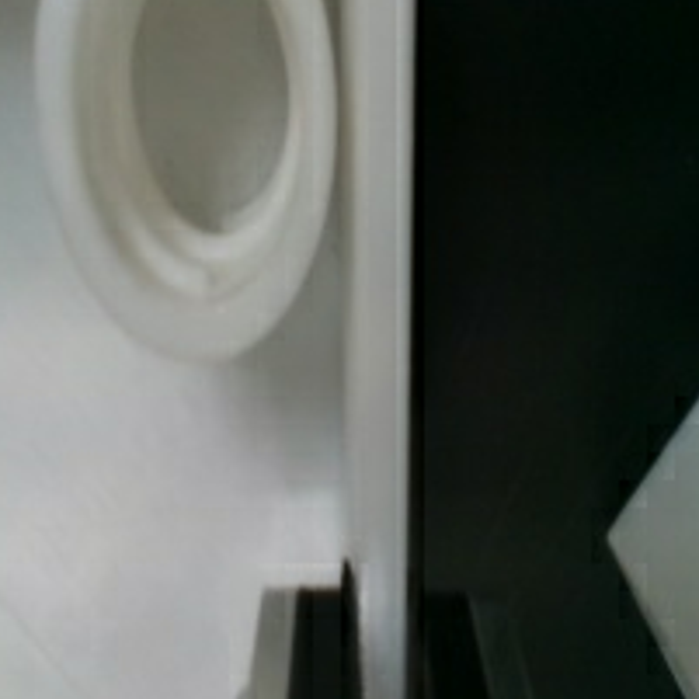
How far is the spot at <446, 43> from where the picture was taken? Tell me briefly.
About 9.3 cm.
does the spot at <592, 634> sit further than 20 cm away from the lens
no
How far into the scene is the spot at <335, 248>, counting from the camera? Tell me briefly.
It's roughly 10.6 cm from the lens.
How far do you reckon the spot at <206, 119> is from the spot at <172, 15>? Tell me briefly.
Just about 1.1 cm.
Depth reading at the spot at <495, 384>? Tell me briefly.
The depth is 10.5 cm.
Tell me how far it is between the spot at <495, 384> and the spot at <592, 634>. Tell me briefly.
I get 4.1 cm.
